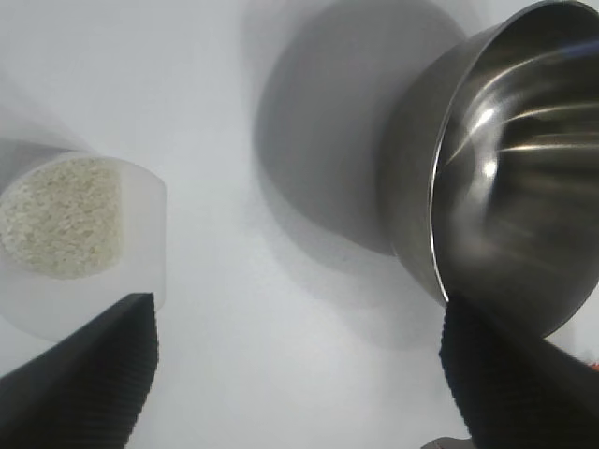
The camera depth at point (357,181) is 349 millimeters.
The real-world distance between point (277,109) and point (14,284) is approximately 176 millimeters.
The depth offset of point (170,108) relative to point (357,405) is -117 millimeters.
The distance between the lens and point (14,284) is 248 millimeters.
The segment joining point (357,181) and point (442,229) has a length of 79 millimeters.
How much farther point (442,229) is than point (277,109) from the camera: 63 millimeters.
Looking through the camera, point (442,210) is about 372 millimeters away.
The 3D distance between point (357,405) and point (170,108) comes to 272 millimeters.
